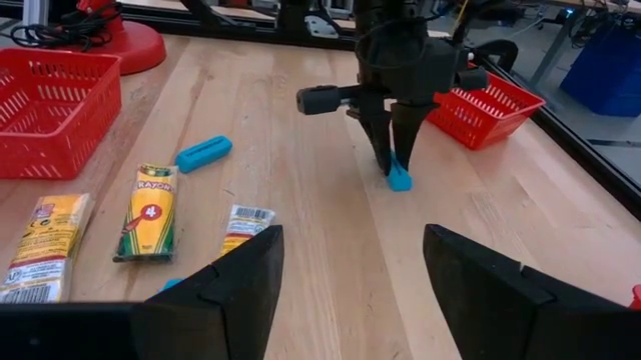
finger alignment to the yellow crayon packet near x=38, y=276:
left by 18.7 cm, down by 6.9 cm
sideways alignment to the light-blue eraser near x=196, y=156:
left by 13.3 cm
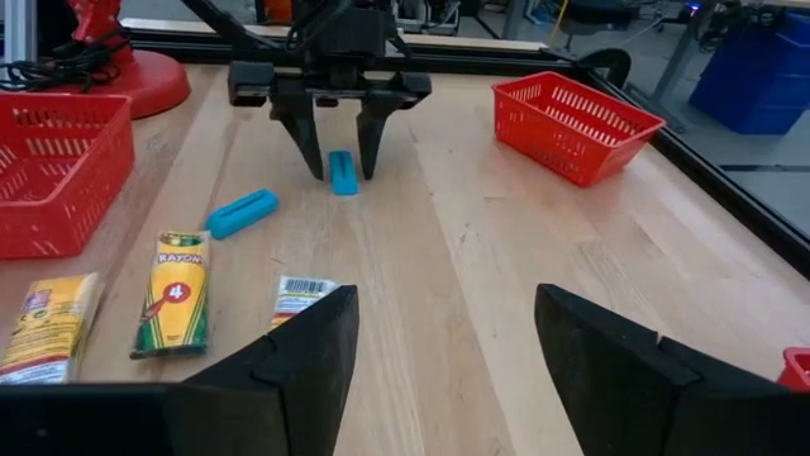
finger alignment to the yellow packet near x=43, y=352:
left by 19.8 cm, down by 7.6 cm
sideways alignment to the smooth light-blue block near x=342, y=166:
left by 7.2 cm
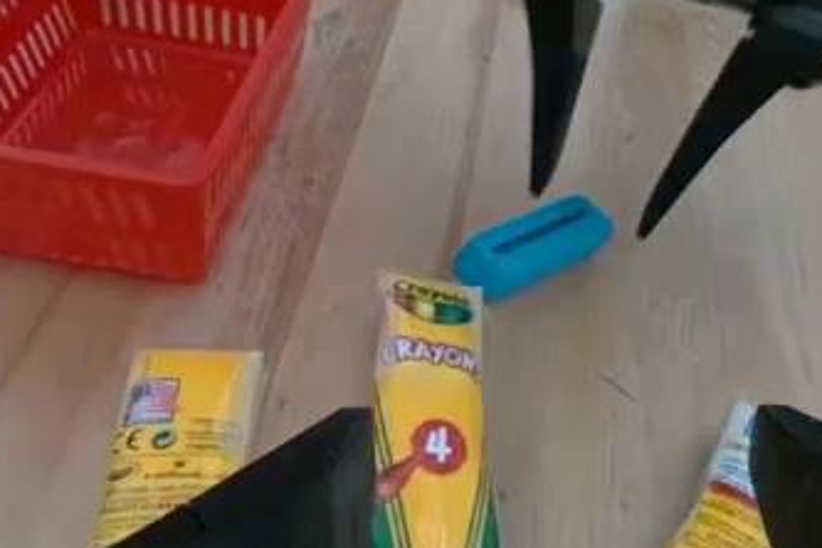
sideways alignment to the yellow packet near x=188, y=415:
left by 8.5 cm
